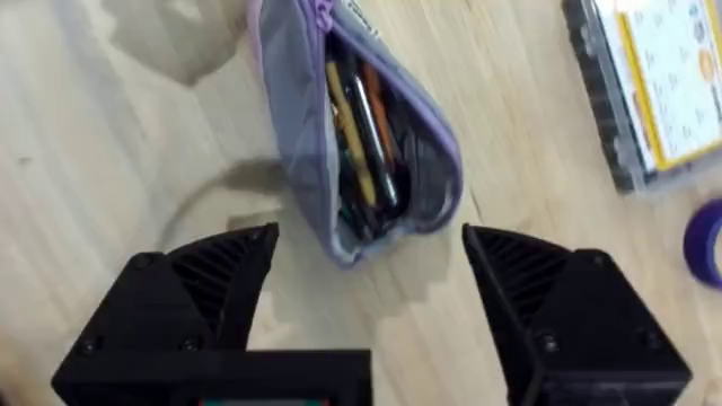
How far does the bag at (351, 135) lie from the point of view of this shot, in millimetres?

Approximately 308 mm.

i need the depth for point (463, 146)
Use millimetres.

Approximately 362 mm.

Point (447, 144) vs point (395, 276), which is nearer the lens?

Point (447, 144).

